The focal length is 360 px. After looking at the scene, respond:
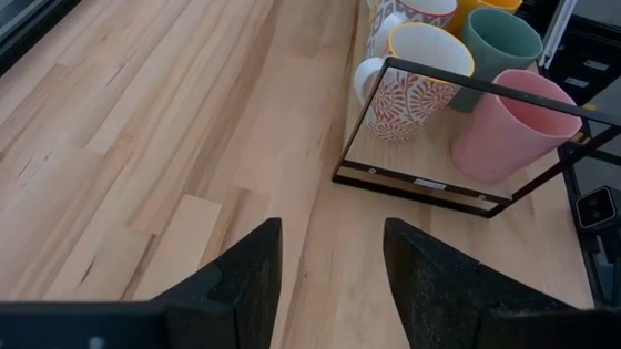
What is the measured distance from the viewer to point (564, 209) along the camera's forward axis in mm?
471

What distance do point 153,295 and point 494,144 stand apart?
35.3 centimetres

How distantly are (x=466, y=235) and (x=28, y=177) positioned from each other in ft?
1.55

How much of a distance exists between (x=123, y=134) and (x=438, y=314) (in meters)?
0.41

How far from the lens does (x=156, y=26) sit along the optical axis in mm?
502

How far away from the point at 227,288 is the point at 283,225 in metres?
0.32

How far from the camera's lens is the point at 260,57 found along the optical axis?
1.670ft

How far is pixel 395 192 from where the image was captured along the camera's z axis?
424 mm

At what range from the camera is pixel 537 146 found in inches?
13.14

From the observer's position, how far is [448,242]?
410 mm

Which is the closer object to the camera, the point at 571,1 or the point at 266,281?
the point at 266,281

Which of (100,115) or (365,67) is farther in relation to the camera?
(100,115)

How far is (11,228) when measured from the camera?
1.061 ft

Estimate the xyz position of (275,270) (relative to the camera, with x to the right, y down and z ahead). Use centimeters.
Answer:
(-0.9, 2.5, 9.2)

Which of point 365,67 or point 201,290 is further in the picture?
point 365,67

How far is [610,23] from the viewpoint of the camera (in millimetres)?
734

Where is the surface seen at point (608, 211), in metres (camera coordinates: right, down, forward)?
(0.350, 0.043, 0.421)
